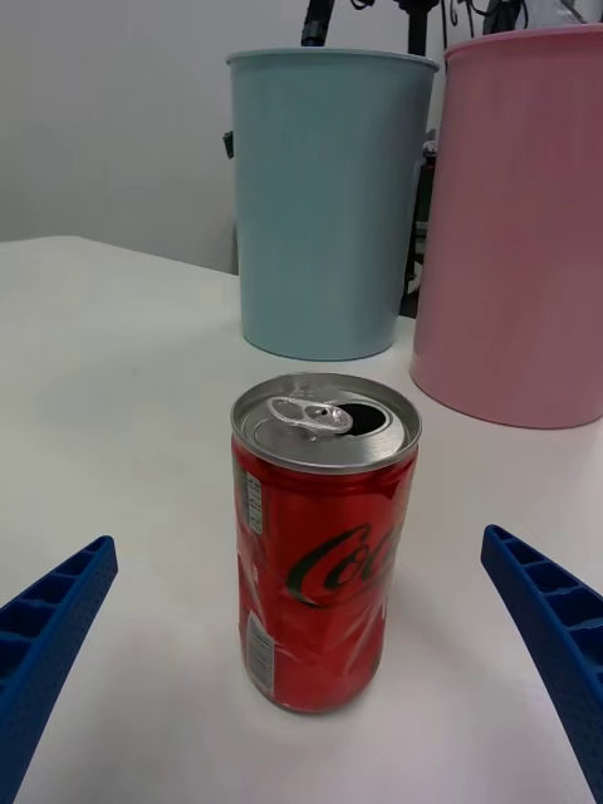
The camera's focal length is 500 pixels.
Input: Figure out the length of the can.
[1] 10.9 cm
[2] 35.1 cm
[3] 19.5 cm
Output: [1]
Input: the can how wide
[1] 4.6 cm
[2] 17.3 cm
[3] 8.9 cm
Output: [1]
Input: Tell me how far into the scene the can sits, measured from the camera.
[1] 2.0 cm
[2] 11.8 cm
[3] 3.6 cm
[4] 6.5 cm
Output: [2]
